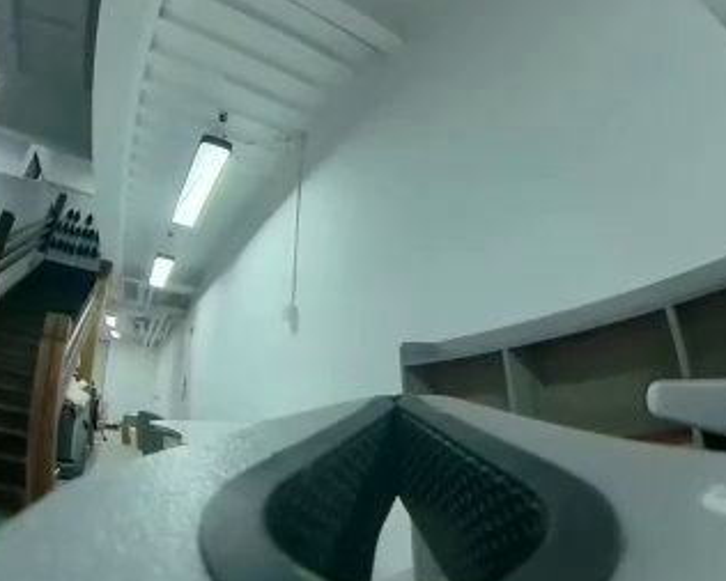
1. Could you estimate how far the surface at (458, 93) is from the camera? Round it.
about 41 in
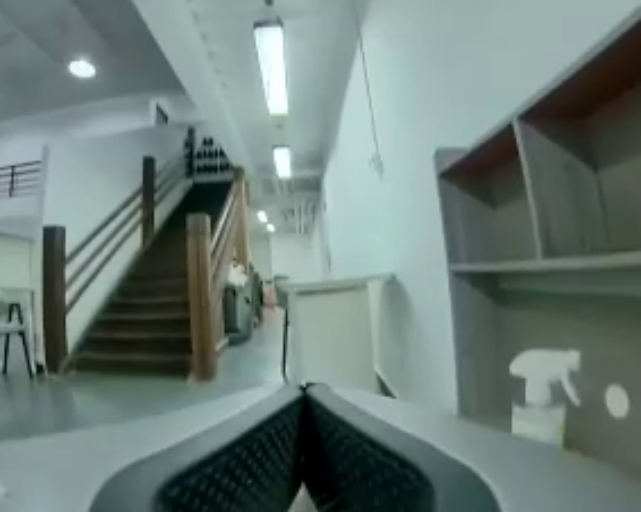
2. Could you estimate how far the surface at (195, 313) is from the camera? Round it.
about 99 in
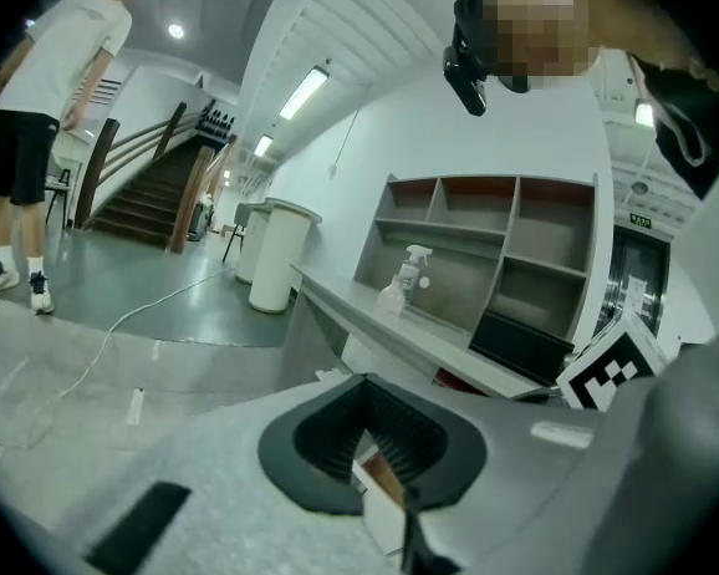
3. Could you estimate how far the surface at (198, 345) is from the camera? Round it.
about 24 in
